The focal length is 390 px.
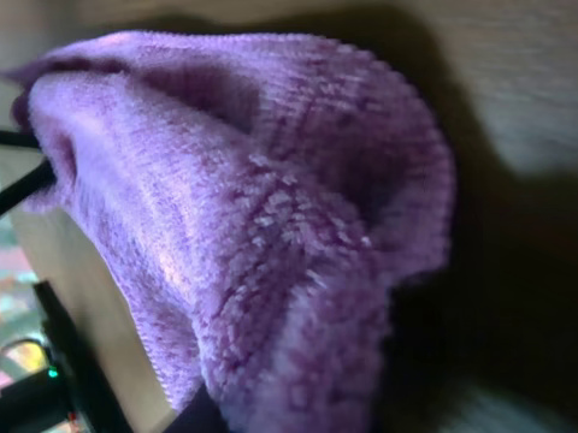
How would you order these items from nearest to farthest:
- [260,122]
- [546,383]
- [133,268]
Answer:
[546,383] < [260,122] < [133,268]

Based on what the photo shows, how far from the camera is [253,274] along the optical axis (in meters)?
0.073

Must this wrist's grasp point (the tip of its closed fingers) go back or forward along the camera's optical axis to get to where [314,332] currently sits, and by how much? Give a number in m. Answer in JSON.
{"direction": "back", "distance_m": 0.026}

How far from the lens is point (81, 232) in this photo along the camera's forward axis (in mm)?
301

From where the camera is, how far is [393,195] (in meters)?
0.072

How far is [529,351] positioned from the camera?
6.5 cm

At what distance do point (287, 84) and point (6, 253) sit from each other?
1311mm

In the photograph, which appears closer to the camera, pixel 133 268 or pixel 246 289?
pixel 246 289

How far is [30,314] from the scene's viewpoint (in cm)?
114.3

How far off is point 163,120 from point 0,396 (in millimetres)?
427

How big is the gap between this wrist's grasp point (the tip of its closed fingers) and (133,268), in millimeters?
63

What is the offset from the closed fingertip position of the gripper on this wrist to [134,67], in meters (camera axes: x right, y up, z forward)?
(-0.045, 0.083, 0.030)

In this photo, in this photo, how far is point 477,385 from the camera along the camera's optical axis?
73 millimetres

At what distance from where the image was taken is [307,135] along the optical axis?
7.9 cm

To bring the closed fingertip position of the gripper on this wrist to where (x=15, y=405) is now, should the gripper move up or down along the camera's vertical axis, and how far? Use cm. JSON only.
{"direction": "down", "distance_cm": 15.4}

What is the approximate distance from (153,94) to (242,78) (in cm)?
3.5

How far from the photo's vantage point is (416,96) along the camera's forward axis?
66mm

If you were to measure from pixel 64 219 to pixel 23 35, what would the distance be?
0.500 ft

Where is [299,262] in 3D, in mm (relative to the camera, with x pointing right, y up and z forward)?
(2, -9, 72)

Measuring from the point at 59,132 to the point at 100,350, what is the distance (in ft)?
0.850

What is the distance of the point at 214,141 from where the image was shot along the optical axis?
0.088 m

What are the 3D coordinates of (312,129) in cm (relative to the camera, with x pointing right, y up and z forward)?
(0.5, 1.7, 7.8)

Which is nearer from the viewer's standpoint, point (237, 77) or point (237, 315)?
point (237, 315)

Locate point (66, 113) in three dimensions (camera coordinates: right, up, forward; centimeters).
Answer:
(-9.2, 4.3, 15.6)

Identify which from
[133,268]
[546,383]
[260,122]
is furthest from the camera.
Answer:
[133,268]

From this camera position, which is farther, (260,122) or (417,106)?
(260,122)
